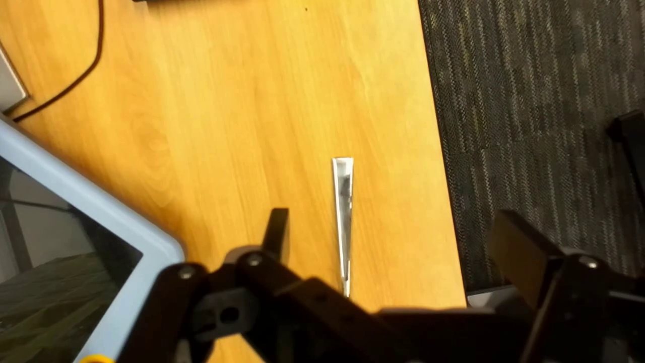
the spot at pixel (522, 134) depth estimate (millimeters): 1042
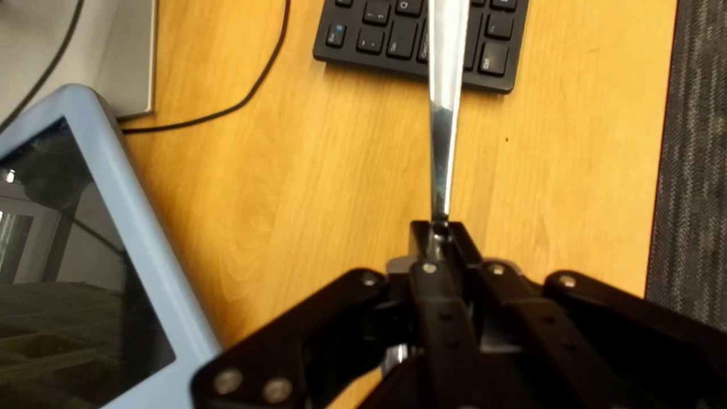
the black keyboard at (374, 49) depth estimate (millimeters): 268
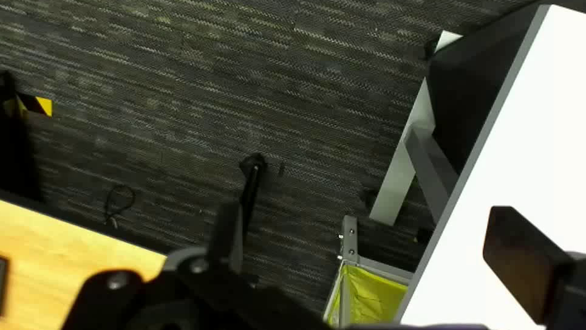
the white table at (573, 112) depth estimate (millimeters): 487
